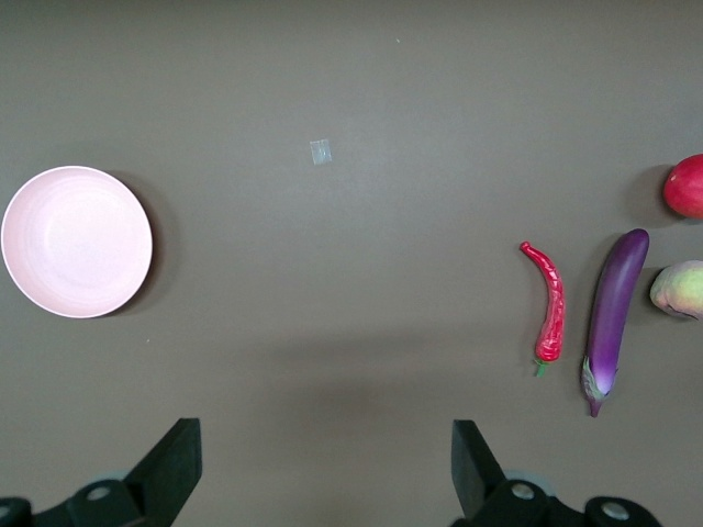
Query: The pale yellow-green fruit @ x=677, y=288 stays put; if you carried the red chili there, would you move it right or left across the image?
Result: right
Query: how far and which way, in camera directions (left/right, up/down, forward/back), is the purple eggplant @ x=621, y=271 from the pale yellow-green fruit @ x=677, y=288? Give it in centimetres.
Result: left by 5.4 cm, then up by 1.9 cm, then forward by 2.1 cm
